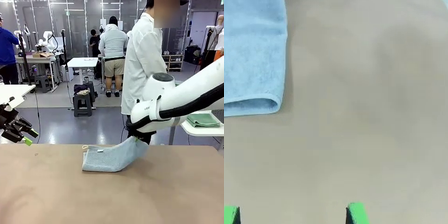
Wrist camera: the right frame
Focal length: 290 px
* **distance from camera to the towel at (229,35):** 44 centimetres
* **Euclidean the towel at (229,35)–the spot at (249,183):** 25 centimetres
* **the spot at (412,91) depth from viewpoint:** 44 centimetres
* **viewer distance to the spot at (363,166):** 36 centimetres
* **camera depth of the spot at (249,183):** 32 centimetres
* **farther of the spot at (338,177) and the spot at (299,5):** the spot at (299,5)
